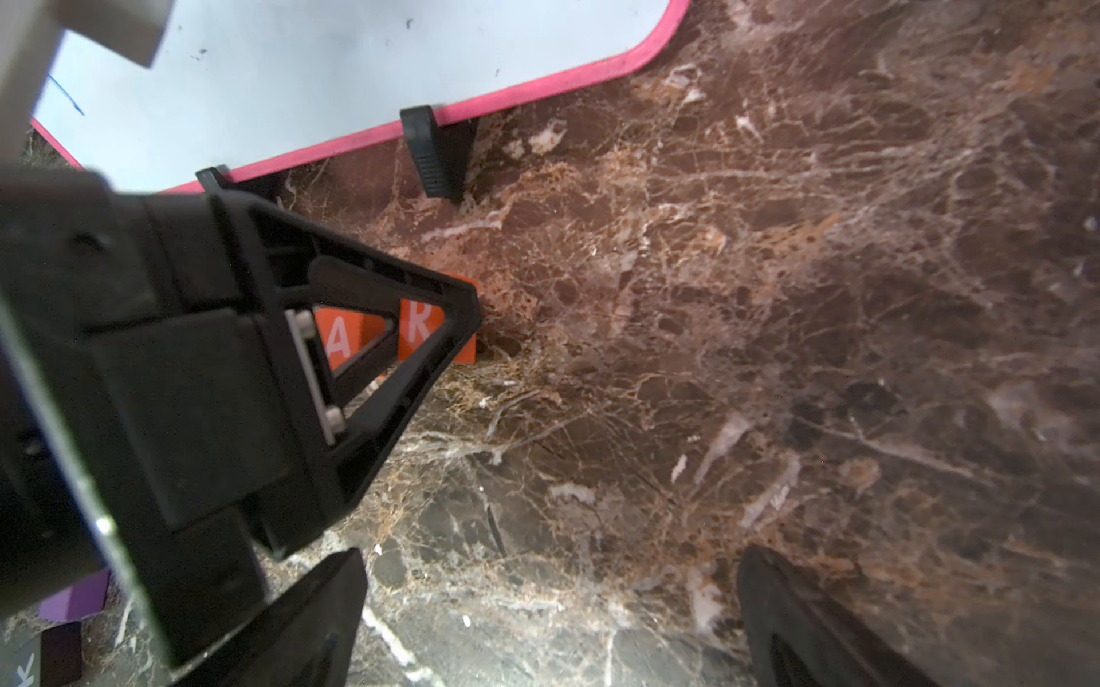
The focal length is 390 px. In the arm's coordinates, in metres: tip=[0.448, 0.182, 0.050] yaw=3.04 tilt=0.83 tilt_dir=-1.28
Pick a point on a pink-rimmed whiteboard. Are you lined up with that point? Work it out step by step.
Pink-rimmed whiteboard: pixel (277, 84)
Where the gripper would land, going straight down: (586, 549)
Error right in the picture: about -0.118 m
Error up in the picture: about 0.171 m
Picture right, in the arm's axes = (cos(yaw), sin(yaw)) = (cos(3.04), sin(3.04)) = (-0.995, 0.101)
Picture up, in the arm's axes = (-sin(yaw), cos(yaw)) = (-0.101, -0.995)
Move = error right * picture right + error up * picture up = -0.118 * (-0.995, 0.101) + 0.171 * (-0.101, -0.995) = (0.100, -0.182) m
Goal = tip + move = (0.448, 0.182) + (0.100, -0.182) = (0.548, 0.000) m
Length of the move = sqrt(0.100^2 + (-0.182)^2) = 0.208 m
Lined up (within 0.02 m)? 0.208 >= 0.02, so no
